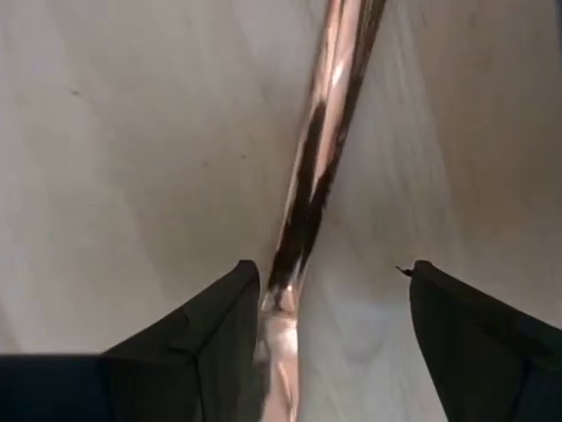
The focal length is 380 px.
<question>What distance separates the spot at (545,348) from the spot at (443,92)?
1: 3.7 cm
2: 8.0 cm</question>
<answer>2</answer>
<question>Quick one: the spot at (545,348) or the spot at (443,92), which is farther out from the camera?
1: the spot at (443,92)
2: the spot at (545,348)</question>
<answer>1</answer>
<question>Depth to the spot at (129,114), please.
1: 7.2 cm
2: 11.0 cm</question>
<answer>2</answer>
